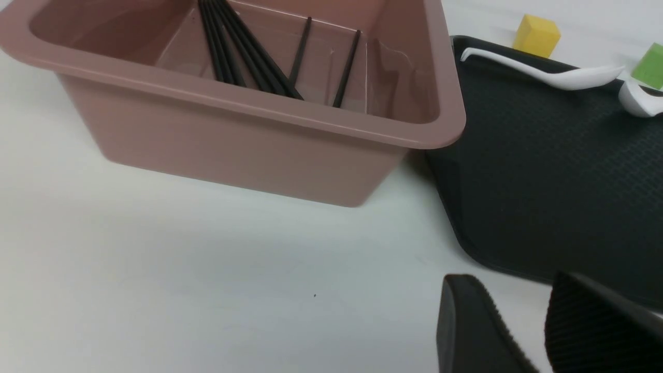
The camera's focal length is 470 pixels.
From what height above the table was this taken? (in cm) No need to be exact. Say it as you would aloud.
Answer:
Twenty-one centimetres.
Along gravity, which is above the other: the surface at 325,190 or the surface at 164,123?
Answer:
The surface at 164,123.
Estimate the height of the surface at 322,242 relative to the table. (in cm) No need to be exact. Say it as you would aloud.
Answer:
Zero centimetres.
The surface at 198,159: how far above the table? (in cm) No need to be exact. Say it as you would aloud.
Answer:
Two centimetres.
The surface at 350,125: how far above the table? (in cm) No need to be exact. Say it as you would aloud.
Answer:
Eight centimetres.
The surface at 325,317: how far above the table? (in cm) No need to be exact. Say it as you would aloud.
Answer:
Zero centimetres.
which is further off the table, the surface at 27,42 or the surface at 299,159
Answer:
The surface at 27,42.
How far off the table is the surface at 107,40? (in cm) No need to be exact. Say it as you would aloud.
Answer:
Five centimetres.
